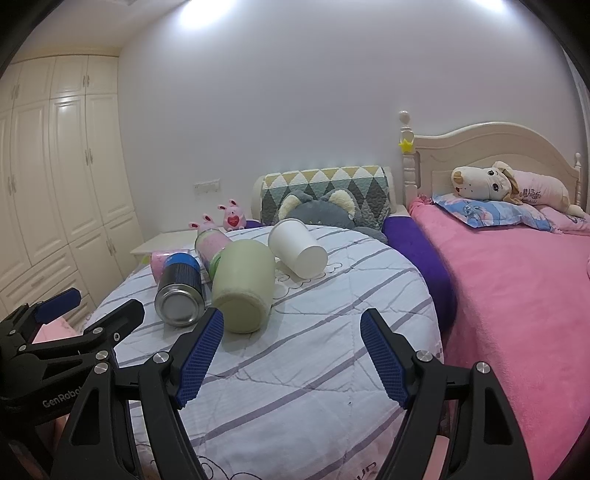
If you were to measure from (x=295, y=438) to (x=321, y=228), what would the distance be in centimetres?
43.2

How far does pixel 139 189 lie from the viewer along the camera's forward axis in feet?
5.378

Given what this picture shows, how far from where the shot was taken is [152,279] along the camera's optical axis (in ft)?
1.273

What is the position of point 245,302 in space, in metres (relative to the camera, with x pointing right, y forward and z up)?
(-0.044, 0.213, -0.047)

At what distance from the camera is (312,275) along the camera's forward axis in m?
0.320

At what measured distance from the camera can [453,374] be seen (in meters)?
0.061

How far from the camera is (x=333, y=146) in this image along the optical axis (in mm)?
1127

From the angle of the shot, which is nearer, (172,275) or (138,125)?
(172,275)

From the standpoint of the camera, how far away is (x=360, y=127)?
40.87 inches

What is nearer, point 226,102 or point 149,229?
point 226,102

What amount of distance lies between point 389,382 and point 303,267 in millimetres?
237

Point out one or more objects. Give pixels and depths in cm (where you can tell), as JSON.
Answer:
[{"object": "pink bed", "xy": [516, 295]}, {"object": "white paper cup", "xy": [297, 248], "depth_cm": 30.6}, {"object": "round striped cushion", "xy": [313, 369], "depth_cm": 17.6}, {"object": "plush dog", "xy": [490, 180]}]

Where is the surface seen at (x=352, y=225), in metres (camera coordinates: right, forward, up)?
(0.262, 0.943, 0.117)

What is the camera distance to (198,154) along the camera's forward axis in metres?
1.357

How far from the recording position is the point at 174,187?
5.006 ft

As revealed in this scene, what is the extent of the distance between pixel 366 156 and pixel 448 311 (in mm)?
914

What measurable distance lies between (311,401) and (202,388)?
0.098 meters
